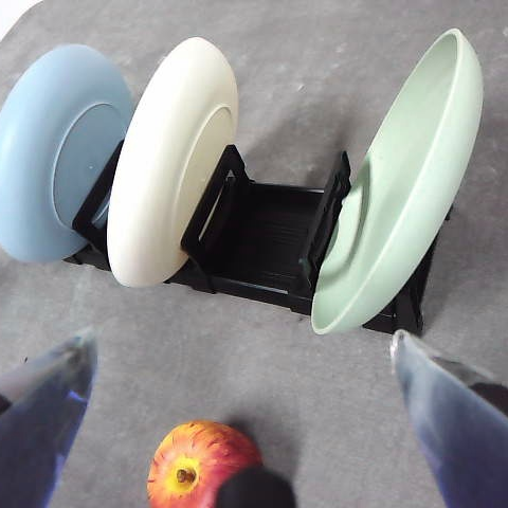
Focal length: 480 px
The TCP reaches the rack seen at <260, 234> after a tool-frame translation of 1.3 cm right, 7.2 cm down and 30.5 cm forward.
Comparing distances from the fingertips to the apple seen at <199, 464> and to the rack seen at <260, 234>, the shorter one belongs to the apple.
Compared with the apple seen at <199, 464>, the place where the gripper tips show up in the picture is higher.
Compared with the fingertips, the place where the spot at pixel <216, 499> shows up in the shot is lower.
